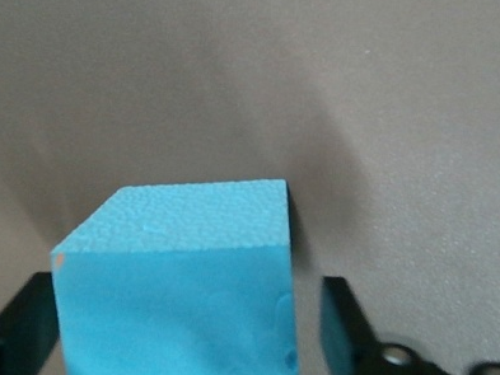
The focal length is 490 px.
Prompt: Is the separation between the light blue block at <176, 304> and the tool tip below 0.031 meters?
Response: No.

